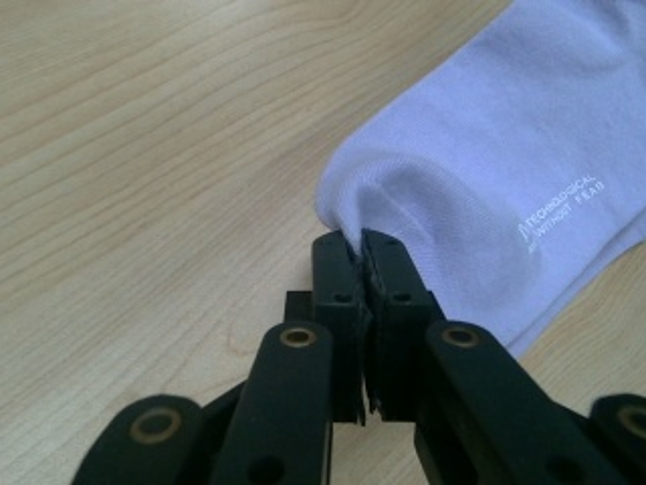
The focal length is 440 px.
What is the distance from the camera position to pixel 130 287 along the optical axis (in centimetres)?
15.5

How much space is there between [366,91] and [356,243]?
13.1 cm

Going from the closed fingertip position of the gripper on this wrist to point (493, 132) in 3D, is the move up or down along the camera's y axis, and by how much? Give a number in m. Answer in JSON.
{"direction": "up", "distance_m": 0.042}

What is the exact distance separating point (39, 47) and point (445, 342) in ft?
0.70

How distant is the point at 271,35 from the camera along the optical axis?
0.686ft

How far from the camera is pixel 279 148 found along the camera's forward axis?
18.6cm

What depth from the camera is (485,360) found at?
6.5cm

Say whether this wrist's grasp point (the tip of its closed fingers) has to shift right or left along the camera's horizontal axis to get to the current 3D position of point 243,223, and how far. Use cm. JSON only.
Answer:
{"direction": "left", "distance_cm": 3.7}

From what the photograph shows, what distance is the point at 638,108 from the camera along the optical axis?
0.505 feet

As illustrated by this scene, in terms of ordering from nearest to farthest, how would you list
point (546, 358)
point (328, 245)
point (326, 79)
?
point (328, 245) → point (546, 358) → point (326, 79)

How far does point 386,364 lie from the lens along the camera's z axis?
74 mm

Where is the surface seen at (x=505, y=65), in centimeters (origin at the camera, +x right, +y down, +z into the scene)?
(6.1, -5.9, 14.8)

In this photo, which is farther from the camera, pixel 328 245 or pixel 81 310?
pixel 81 310

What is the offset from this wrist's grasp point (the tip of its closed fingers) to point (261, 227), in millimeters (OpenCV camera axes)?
(-30, -13, 57)

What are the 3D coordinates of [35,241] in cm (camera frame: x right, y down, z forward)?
(-10.5, 0.0, 15.6)

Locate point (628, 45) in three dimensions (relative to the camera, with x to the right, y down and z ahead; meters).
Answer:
(0.116, -0.075, 0.168)

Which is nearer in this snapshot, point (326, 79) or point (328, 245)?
point (328, 245)

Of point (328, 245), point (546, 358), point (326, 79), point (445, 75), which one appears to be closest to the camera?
point (328, 245)

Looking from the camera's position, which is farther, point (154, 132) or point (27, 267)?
point (154, 132)

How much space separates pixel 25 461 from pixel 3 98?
5.55 inches

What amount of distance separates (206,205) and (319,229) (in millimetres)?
45

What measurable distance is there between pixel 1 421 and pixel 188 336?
0.06 m

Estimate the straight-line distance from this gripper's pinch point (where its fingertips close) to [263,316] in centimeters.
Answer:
5.5

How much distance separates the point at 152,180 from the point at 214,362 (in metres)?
0.08

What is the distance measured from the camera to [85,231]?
0.16 metres

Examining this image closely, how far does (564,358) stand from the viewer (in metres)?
0.17

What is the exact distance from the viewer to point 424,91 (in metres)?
0.14
